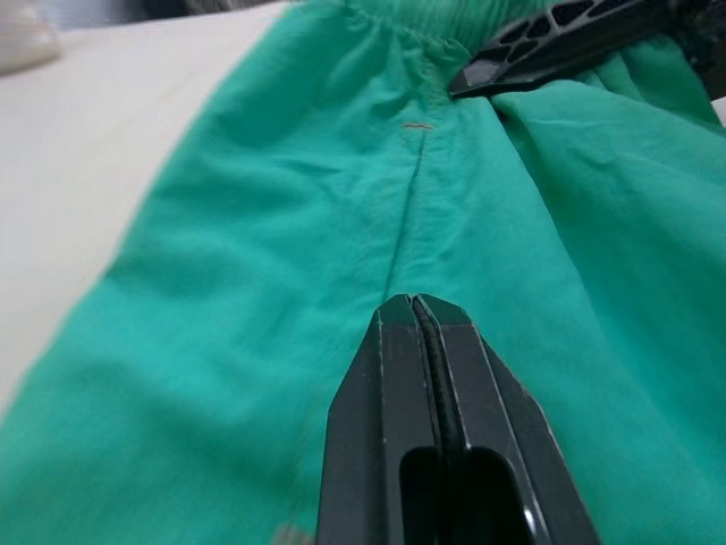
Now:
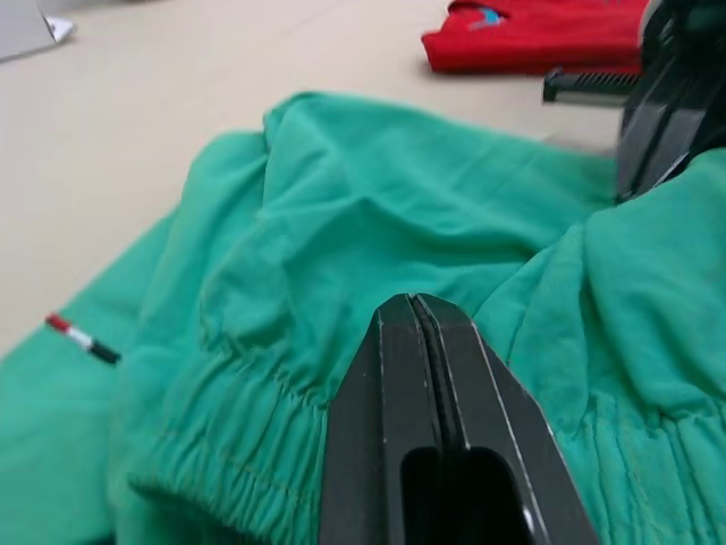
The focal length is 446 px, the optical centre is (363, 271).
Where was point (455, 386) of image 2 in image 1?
on the gripper
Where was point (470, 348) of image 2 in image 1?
on the gripper
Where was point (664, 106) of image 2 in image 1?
moved
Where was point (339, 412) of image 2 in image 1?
on the gripper
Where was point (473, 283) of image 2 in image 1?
hidden
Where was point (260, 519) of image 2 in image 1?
out of view
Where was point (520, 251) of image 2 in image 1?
hidden
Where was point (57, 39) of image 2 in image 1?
out of view
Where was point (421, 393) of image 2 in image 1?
on the gripper
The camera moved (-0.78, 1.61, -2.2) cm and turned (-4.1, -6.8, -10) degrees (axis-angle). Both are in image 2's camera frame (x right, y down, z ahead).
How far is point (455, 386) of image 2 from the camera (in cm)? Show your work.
Match in image 1: it moves with the camera, so can't triangulate
Depth ~ 6.4 cm
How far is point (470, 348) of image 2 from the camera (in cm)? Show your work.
Match in image 1: it moves with the camera, so can't triangulate
Depth ~ 7.0 cm
